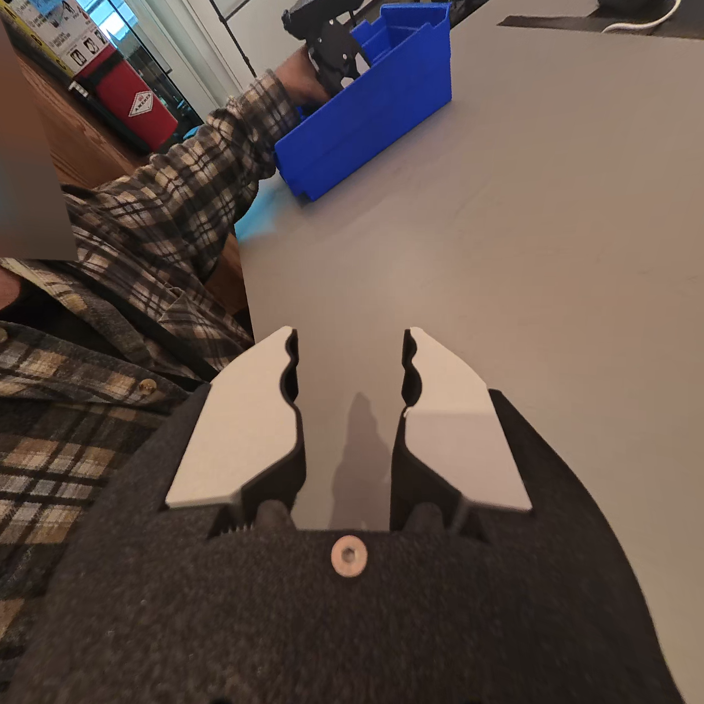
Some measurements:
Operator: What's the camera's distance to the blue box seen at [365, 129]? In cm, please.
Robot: 43.8
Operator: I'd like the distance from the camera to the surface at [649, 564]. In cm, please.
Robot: 15.5
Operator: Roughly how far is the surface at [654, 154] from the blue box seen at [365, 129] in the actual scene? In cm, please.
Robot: 34.1
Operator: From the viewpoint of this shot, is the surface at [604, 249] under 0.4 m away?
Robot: yes
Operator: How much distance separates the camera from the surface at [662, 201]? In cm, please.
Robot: 24.3
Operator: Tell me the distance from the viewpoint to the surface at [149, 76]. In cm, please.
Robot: 327.9
